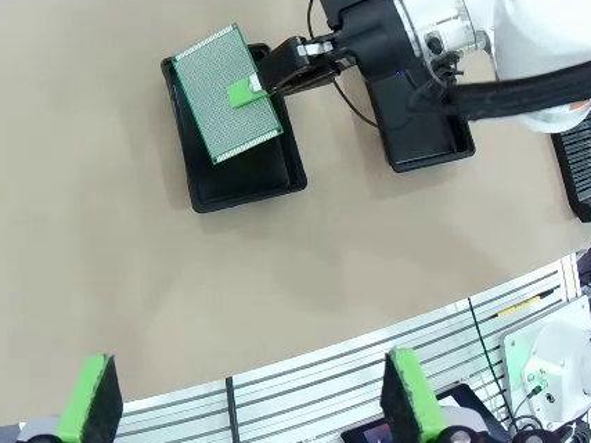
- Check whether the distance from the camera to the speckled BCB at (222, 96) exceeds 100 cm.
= No
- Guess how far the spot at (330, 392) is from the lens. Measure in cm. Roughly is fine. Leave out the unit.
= 76
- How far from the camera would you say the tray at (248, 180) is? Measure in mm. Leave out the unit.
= 598
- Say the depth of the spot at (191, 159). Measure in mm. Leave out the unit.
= 554
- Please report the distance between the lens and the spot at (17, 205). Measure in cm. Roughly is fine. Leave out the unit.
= 52
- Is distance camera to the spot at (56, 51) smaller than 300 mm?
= No
